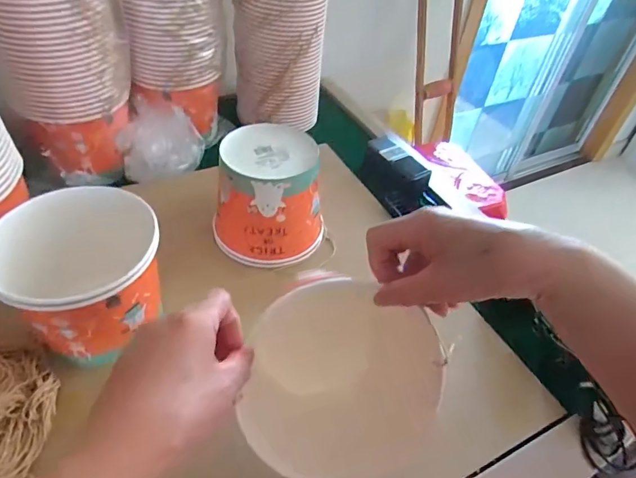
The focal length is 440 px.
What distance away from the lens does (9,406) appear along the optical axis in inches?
16.64

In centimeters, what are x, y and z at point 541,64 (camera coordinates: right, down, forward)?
(92.0, -71.6, 179.7)

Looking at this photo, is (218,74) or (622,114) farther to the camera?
(622,114)

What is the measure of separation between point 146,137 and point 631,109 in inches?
102.39

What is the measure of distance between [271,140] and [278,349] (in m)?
0.28

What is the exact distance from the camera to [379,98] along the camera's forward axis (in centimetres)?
134.8

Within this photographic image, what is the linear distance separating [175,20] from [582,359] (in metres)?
0.66

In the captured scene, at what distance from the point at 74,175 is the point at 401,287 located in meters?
0.58

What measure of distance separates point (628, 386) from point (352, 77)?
4.120 feet

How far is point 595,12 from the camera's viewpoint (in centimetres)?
174.6

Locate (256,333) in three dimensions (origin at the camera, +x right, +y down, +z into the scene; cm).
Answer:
(-6.9, 10.5, 48.7)

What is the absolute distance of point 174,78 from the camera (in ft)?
2.30

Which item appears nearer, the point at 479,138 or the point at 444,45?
the point at 444,45

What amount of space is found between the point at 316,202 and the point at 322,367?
233 millimetres

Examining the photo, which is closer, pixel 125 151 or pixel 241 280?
pixel 125 151

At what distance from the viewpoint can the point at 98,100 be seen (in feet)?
2.03

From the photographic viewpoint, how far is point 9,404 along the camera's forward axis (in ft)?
1.39

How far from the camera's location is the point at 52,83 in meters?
0.58

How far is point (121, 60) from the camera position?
631mm

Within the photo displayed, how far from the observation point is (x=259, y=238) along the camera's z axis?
1.916ft

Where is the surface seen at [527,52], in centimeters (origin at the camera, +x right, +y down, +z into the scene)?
(80.8, -72.1, 168.9)

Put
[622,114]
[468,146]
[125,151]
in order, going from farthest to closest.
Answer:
[622,114], [468,146], [125,151]

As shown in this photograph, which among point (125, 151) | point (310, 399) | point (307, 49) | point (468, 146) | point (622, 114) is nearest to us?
point (310, 399)
